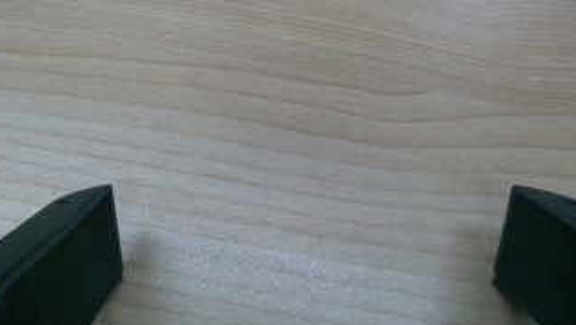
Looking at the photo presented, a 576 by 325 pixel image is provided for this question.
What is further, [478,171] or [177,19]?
[177,19]

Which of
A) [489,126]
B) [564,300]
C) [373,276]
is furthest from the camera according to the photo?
[489,126]

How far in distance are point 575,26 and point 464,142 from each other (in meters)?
0.066

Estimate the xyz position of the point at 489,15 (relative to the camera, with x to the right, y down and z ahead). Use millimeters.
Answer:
(69, -50, 138)

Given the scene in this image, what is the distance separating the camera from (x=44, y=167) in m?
0.107

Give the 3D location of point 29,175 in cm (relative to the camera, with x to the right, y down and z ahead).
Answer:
(-7.1, 0.3, 10.6)

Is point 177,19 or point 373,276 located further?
point 177,19

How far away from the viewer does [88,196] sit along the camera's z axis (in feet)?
0.230

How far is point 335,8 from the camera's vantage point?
0.455 ft

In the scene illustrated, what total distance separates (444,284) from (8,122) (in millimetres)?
128

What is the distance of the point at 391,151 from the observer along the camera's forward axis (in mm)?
112

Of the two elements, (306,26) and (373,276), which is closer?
(373,276)

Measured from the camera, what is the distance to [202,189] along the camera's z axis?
105 millimetres

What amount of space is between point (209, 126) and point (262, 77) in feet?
0.077

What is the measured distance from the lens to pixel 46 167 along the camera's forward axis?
10.7 centimetres

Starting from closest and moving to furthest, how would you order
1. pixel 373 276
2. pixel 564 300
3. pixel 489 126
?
1. pixel 564 300
2. pixel 373 276
3. pixel 489 126

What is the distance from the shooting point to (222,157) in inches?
4.33

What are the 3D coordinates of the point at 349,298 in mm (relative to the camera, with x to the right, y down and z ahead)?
(14, 32, 93)

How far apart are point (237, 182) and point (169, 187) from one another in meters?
0.018

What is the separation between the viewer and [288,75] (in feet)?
0.407

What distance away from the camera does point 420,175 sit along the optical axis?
0.109 metres

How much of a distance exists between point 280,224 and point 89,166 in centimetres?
5.5

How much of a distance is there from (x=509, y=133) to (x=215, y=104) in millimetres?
86
